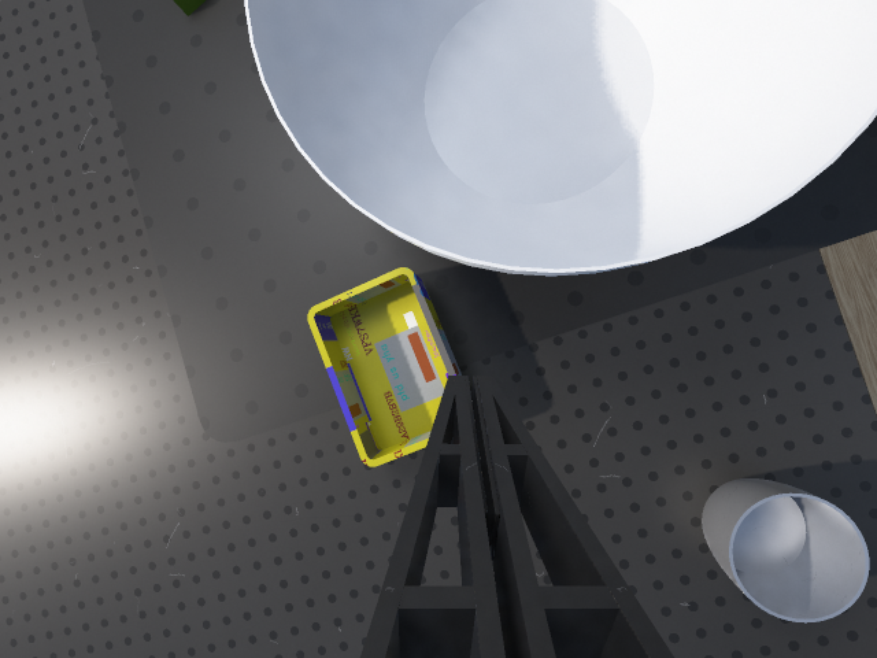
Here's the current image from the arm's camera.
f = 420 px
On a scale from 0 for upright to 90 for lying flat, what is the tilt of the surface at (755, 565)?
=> 90 degrees.
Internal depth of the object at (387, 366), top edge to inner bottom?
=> 20 mm.
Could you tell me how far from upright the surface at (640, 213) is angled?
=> 38 degrees.
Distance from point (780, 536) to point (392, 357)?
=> 200 mm.
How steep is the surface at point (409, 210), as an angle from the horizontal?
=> 58 degrees.
